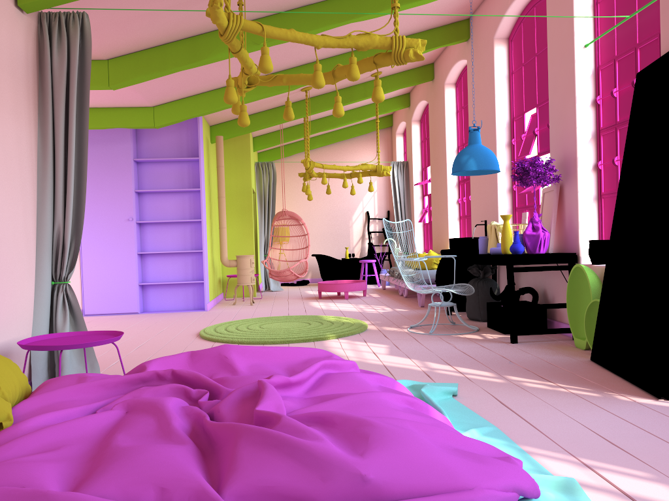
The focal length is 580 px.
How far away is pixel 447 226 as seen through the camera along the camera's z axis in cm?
976

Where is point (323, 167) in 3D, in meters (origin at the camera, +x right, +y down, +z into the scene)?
(-0.19, -1.48, 9.50)

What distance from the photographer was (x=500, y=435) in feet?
9.36

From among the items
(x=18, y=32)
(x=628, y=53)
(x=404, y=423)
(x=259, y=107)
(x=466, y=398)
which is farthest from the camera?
(x=259, y=107)

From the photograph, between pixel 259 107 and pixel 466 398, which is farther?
pixel 259 107

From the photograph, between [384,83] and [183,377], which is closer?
[183,377]

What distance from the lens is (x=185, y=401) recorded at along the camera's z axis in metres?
2.17

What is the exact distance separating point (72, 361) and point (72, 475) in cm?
284

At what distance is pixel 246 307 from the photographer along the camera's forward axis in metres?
9.23

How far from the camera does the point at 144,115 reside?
7.93 m

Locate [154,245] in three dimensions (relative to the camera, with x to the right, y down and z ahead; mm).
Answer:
(-2795, -180, 8996)

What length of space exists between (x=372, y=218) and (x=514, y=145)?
285 inches

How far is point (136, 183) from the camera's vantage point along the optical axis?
8.84 meters

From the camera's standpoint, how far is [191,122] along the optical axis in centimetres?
900

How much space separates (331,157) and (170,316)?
7242 millimetres

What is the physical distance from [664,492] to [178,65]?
18.2 feet

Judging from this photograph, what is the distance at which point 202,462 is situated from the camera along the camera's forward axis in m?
1.70

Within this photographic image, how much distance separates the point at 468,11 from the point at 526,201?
288 centimetres

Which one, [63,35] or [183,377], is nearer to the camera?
[183,377]

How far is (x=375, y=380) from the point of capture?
2.75 m

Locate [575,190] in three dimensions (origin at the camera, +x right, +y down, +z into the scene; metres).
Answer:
(2.26, -0.63, 5.41)

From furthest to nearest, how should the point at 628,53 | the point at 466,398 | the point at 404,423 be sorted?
the point at 628,53
the point at 466,398
the point at 404,423

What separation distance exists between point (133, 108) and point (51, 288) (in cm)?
433
